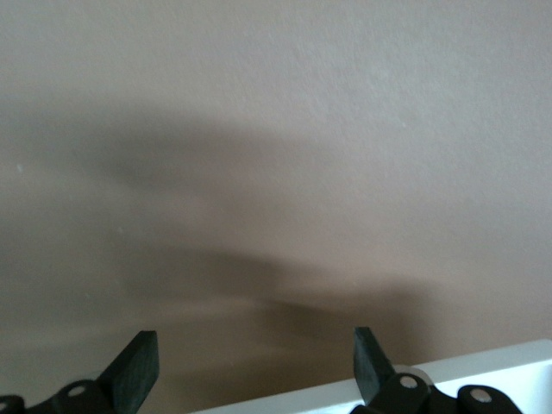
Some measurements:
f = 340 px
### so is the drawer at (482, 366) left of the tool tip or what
No

